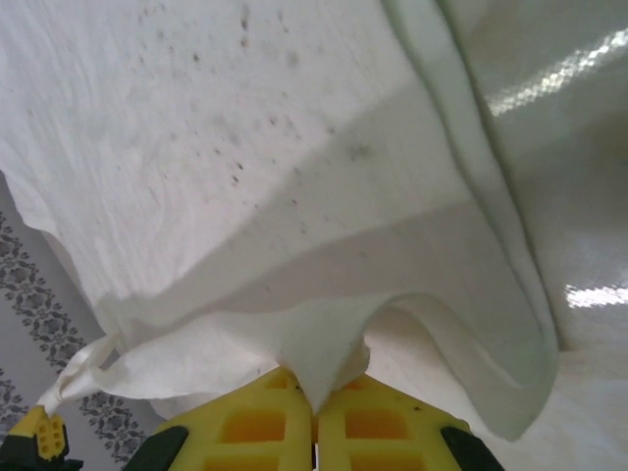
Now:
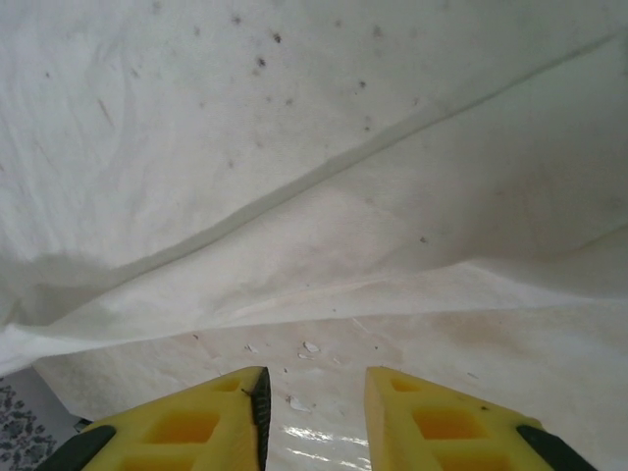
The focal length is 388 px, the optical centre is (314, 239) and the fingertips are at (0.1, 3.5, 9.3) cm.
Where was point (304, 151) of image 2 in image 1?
[271, 242]
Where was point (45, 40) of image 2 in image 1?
[115, 147]
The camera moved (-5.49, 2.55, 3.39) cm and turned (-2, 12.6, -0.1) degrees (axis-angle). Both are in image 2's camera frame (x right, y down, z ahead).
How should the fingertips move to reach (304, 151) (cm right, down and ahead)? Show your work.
In image 1: (271, 242)
Lens distortion: small
With the camera's turn undone = (271, 242) rotated by (2, -12.6, 0.1) degrees = (181, 228)
Shift in x = 181 − 304 = -123 px
Pixels from centre = 181 − 314 = -133 px
Depth = (focal length × move right − pixels from centre × move ahead) ÷ shift = (388 × (-5.49) − (-133) × 3.39) ÷ (-123) = (-2130.12 − (-450.87)) ÷ (-123) = -1679.25 ÷ (-123) = 13.7 cm
Right of the camera = (x − centre x) × depth ÷ focal length = (304 − 314) × 13.7 ÷ 388 = -0.4 cm
Down from the camera = (y − centre y) × depth ÷ focal length = (151 − 239) × 13.7 ÷ 388 = -3.1 cm
From the fingertips = (right, down, depth) − fingertips = (-0.4, -3.1, 13.7) − (0.1, 3.5, 9.3) = (-0.5, -6.6, 4.4) cm
Between the fingers? no
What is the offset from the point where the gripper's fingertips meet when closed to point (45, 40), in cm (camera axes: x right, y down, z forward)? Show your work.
In image 1: (115, 147)
Lens distortion: small
With the camera's turn undone = (115, 147) rotated by (2, -12.6, 0.1) degrees = (-11, 116)
Shift in y = 116 − 40 = 76 px
Pixels from centre = 116 − 239 = -123 px
Depth = (focal length × move down − pixels from centre × move ahead) ÷ shift = (388 × 2.55 − (-123) × 3.39) ÷ 76 = (989.4 − (-416.97)) ÷ 76 = 1406.37 ÷ 76 = 18.5 cm
Right of the camera ≈ -13.0 cm
Down from the camera ≈ -9.6 cm
From the fingertips = (right, down, depth) − fingertips = (-13.0, -9.6, 18.5) − (0.1, 3.5, 9.3) = (-13.1, -13.1, 9.2) cm
Between the fingers? no
